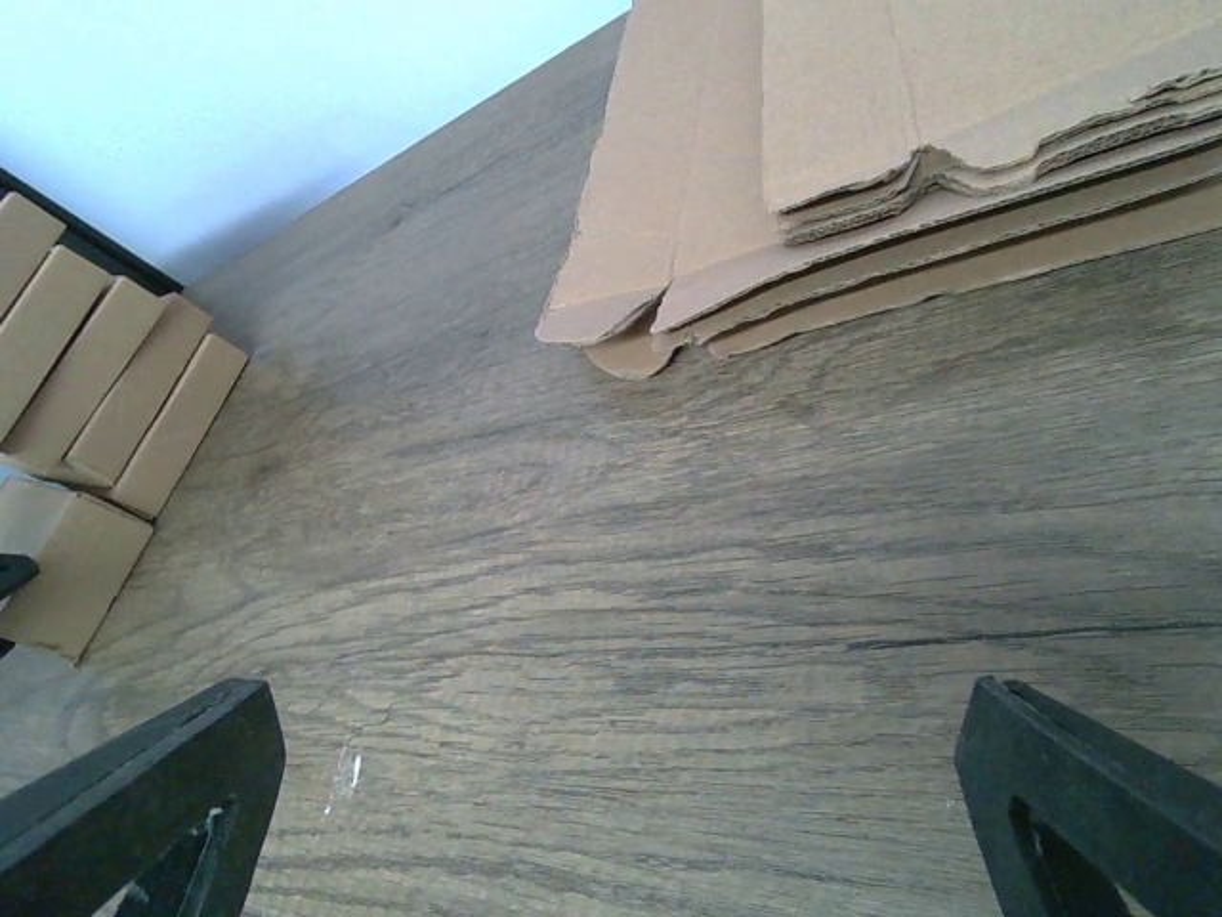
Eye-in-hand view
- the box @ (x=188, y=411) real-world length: 131 millimetres
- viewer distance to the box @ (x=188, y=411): 518 millimetres
